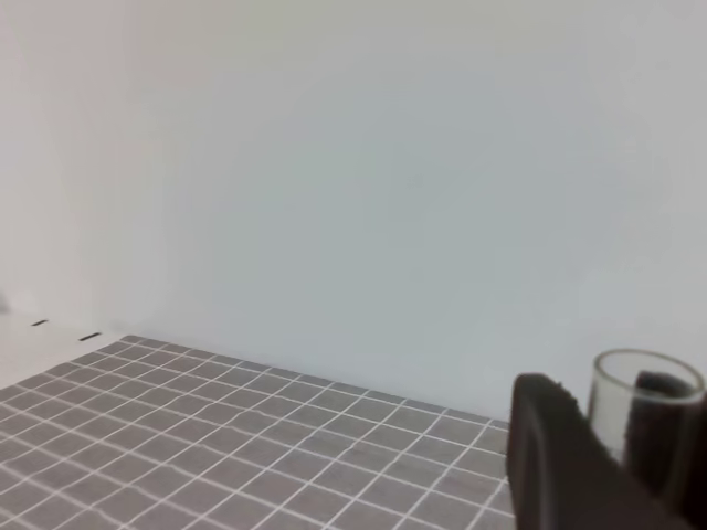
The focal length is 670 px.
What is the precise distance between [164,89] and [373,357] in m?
0.396

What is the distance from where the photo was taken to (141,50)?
0.791m

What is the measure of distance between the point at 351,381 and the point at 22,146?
24.63 inches

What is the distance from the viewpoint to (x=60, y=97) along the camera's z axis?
0.909 m

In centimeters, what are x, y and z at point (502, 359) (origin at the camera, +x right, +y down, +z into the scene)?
(15.1, 7.2, 63.3)

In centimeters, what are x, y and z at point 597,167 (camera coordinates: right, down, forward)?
(20.3, -9.2, 53.6)

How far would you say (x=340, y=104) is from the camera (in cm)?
65.5

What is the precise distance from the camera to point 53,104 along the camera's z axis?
923mm

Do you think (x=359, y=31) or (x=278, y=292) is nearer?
(x=359, y=31)

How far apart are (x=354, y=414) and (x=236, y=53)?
396 millimetres

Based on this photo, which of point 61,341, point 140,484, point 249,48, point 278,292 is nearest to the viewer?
point 140,484

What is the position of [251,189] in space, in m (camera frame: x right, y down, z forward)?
(-0.101, -0.106, 0.754)

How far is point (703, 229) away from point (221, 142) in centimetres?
49.4

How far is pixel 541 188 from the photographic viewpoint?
1.856 feet

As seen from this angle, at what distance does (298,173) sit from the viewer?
0.710 metres

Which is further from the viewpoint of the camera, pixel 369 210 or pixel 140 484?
pixel 369 210

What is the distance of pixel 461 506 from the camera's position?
0.523 meters

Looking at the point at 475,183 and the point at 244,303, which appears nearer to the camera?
the point at 475,183

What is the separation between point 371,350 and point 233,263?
207 millimetres

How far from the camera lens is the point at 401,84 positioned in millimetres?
613

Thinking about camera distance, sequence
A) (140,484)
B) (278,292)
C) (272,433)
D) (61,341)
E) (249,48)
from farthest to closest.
1. (61,341)
2. (278,292)
3. (249,48)
4. (272,433)
5. (140,484)

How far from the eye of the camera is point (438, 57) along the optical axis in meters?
0.586

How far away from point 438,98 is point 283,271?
27.0 centimetres
